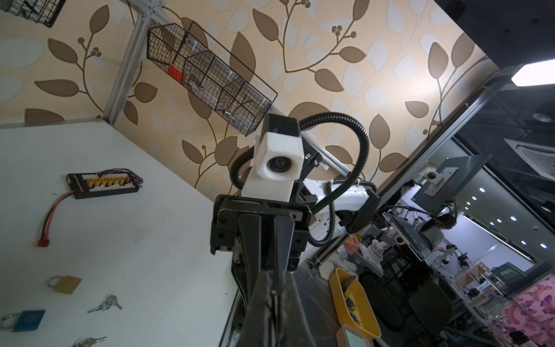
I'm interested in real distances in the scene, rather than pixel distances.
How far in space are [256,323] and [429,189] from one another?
852mm

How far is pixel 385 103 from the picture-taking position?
0.669 meters

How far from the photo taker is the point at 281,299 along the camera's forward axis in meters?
0.074

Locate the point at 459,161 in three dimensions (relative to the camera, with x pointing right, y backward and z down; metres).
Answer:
(0.606, -0.641, -0.036)

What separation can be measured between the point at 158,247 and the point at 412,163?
33.20 inches

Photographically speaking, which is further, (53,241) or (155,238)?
(155,238)

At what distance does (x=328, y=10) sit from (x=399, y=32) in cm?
23.2

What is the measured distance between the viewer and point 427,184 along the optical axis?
2.426 feet

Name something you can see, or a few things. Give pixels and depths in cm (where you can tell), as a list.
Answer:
- blue padlock (24, 319)
- connector board (102, 186): 50.9 cm

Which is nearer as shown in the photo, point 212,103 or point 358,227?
point 358,227

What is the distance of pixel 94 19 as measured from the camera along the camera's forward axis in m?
0.542

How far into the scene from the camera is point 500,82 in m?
0.577

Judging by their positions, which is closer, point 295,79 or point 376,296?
point 295,79

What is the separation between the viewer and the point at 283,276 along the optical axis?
0.086m

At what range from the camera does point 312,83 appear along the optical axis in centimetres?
67.4

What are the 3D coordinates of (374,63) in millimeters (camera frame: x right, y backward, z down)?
(321, -638, -338)

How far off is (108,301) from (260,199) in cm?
39.7

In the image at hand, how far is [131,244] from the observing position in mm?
463
